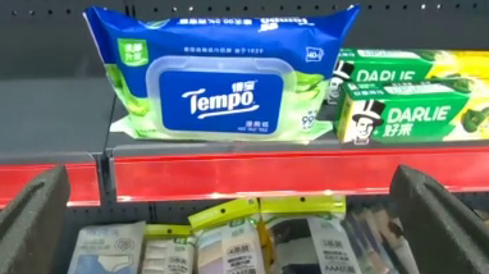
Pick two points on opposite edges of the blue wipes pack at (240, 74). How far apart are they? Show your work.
True size ≈ 17.4 cm
Opposite edges: (107, 75), (331, 74)
Size in pixels = √((331 − 107)² + (75 − 74)²) = 224 px
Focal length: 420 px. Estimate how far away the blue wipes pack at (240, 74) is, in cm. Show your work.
Depth = focal length × true size ÷ size in pixels = 420 × 17.4 ÷ 224 = 32.6 cm
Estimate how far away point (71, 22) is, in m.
0.565
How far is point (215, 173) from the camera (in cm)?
36.8
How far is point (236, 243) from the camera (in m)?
0.737
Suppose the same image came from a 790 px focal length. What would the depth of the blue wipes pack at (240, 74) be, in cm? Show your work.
Depth = focal length × true size ÷ size in pixels = 790 × 17.4 ÷ 224 = 61.4 cm
